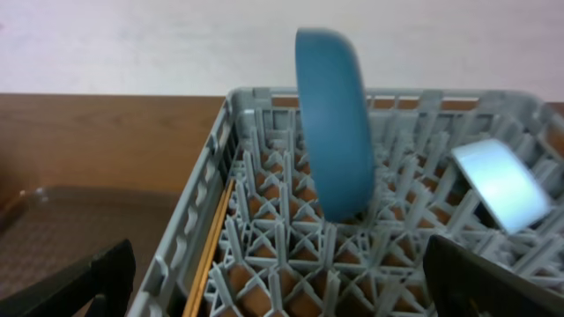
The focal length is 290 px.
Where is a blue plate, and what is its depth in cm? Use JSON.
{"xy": [330, 79], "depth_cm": 22.0}
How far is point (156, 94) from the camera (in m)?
0.695
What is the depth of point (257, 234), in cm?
37.4
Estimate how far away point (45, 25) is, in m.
0.612
